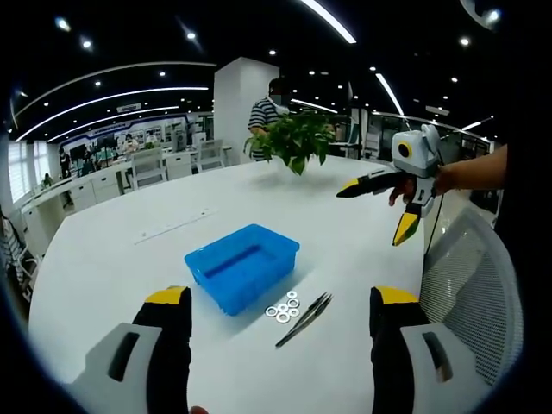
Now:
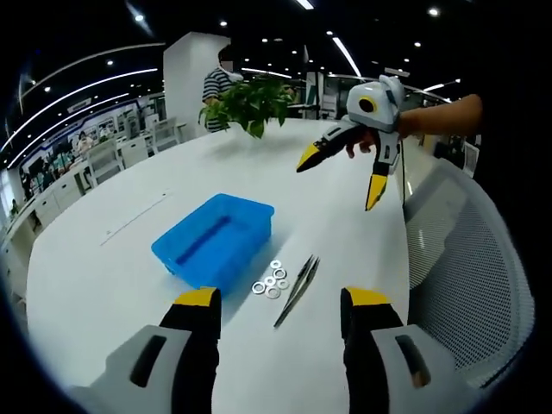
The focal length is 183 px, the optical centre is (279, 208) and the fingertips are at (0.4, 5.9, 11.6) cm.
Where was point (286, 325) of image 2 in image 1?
[288, 346]
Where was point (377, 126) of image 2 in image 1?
[415, 172]
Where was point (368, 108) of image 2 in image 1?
[405, 153]
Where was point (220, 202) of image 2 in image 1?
[253, 231]
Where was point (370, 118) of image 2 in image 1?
[408, 164]
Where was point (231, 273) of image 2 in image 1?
[250, 295]
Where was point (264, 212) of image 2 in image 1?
[290, 247]
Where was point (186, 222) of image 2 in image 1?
[220, 243]
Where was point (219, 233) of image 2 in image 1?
[248, 258]
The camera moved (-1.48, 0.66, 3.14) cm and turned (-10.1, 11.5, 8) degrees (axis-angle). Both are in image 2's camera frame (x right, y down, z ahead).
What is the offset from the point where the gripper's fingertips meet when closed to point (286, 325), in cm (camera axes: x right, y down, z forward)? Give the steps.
Match in image 1: (288, 346)
Lens distortion: too large to triangulate
Estimated depth ≈ 18.0 cm
Right of the camera ≈ 0.7 cm
Down from the camera ≈ 13.5 cm
From the fingertips = (right, down, depth) − fingertips = (0.7, 13.5, 18.0) − (0.4, 5.9, 11.6) = (0.3, 7.6, 6.4) cm
Is that point where the fingertips would close? no
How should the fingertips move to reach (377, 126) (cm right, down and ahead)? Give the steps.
Match in image 1: (415, 172)
Lens distortion: too large to triangulate
Estimated depth ≈ 22.2 cm
Right of the camera ≈ 14.4 cm
Down from the camera ≈ -12.1 cm
From the fingertips = (right, down, depth) − fingertips = (14.4, -12.1, 22.2) − (0.4, 5.9, 11.6) = (14.0, -18.0, 10.6) cm
Is that point where the fingertips would close? no
